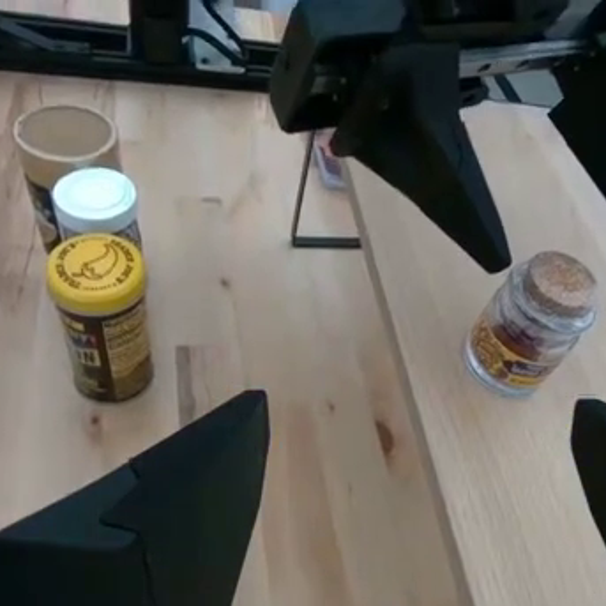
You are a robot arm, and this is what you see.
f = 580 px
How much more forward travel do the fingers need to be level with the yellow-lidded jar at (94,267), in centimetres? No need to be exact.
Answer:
19
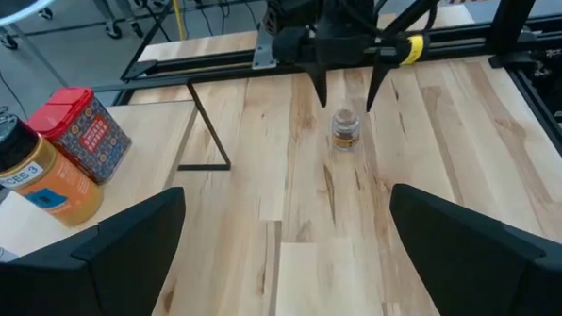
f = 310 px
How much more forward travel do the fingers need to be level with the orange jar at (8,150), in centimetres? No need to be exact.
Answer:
11
